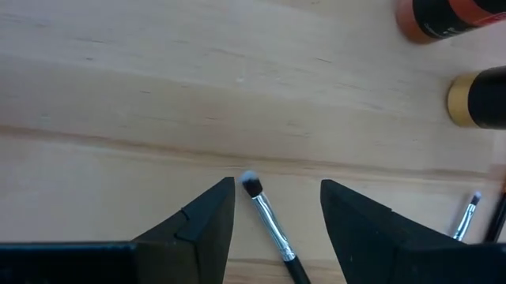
What is the two-direction offset between the gripper axis and the brush near (267, 221)? A rough figure will do. Say it as you would aloud.
Answer:
zero centimetres to the left, three centimetres down
